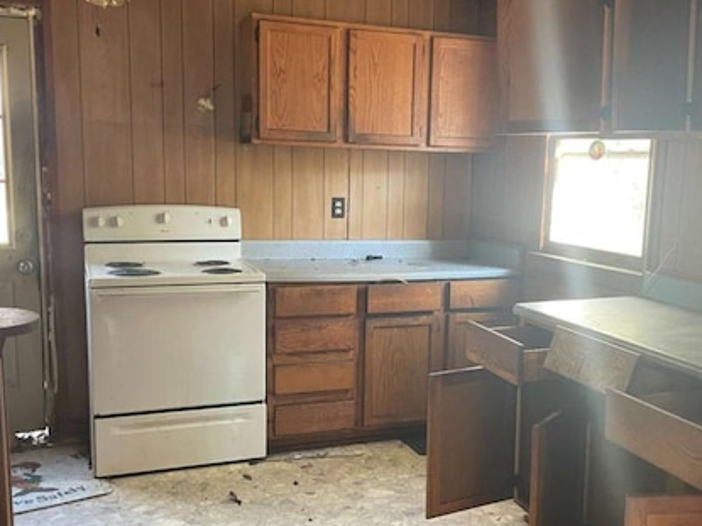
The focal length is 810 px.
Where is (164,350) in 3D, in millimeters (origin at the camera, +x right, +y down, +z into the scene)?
(-788, 375, 3484)

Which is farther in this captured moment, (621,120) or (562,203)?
(562,203)

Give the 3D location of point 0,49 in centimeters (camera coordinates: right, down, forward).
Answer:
(-156, -95, 377)

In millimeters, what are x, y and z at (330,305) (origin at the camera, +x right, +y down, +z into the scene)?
(-92, 195, 3734)

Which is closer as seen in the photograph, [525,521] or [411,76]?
[525,521]

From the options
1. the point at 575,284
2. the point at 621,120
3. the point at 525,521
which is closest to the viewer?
the point at 621,120

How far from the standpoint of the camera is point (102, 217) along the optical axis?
3.86m

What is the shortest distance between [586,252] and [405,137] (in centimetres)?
108

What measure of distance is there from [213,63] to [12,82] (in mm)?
908

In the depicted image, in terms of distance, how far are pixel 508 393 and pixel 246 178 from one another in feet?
6.18

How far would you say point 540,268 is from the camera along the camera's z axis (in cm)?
392

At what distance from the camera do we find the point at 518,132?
308 cm

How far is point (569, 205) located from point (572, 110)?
97 centimetres

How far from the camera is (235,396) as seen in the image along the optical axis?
362 centimetres

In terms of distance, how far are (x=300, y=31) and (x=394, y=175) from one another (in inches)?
37.8

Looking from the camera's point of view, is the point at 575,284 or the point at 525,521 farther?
the point at 575,284

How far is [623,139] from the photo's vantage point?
3.26m

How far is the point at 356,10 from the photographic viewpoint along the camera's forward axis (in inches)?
168

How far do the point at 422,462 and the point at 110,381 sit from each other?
55.5 inches

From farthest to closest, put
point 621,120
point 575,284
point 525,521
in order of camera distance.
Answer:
1. point 575,284
2. point 525,521
3. point 621,120

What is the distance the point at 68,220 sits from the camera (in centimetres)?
390

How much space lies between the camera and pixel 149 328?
345 cm

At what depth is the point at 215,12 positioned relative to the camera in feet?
13.2
